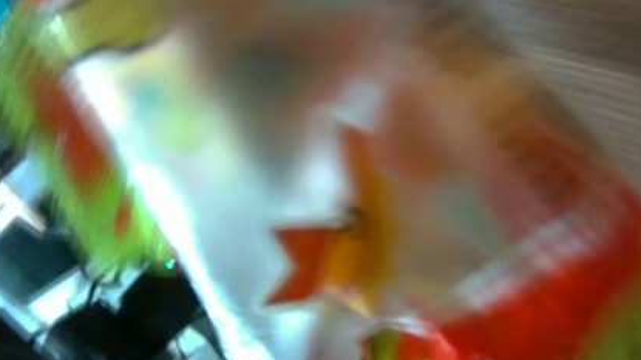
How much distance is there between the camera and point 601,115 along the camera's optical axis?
146 mm

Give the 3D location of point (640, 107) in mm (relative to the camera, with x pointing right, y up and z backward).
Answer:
(86, 20, -139)

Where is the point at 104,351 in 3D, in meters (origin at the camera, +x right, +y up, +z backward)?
(-0.166, -0.131, -0.375)

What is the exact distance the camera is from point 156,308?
0.41 metres

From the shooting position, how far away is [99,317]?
0.38 m

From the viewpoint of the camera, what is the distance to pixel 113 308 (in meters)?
0.39

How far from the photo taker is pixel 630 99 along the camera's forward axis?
0.454 ft

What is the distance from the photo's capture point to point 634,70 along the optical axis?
0.13 metres

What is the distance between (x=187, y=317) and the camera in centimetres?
42.1

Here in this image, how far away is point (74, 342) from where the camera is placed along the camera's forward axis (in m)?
0.36

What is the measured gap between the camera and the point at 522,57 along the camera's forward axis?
142 mm
